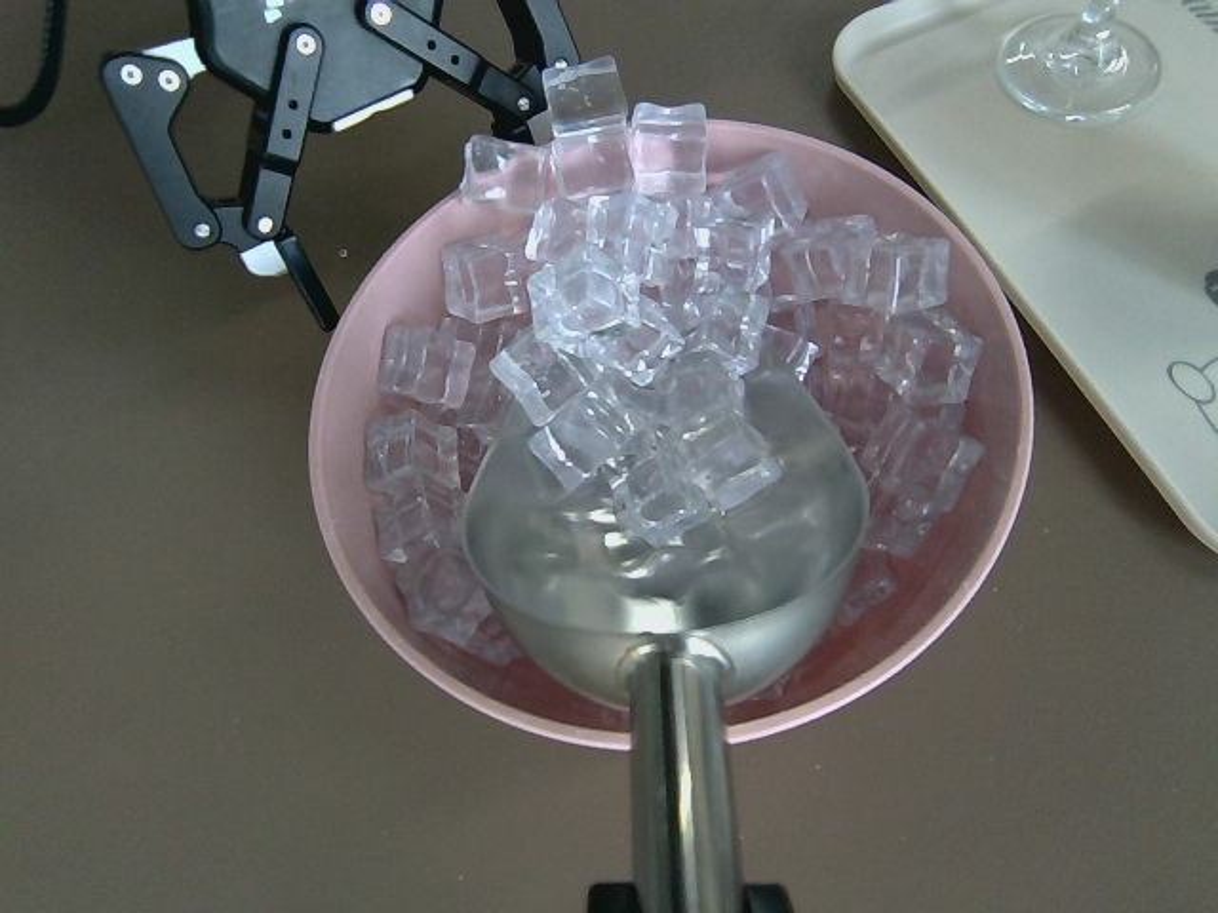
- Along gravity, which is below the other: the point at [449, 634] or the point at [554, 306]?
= point at [449, 634]
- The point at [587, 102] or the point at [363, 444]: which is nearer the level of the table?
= point at [363, 444]
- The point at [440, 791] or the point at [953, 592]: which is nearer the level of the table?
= point at [440, 791]
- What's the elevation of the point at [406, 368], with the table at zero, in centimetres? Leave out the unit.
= 7.4
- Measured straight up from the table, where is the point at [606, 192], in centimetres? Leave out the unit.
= 11.1
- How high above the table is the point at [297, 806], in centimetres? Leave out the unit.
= 0.0
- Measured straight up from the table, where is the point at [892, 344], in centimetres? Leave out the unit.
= 7.6
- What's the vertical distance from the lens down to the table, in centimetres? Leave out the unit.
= 30.3
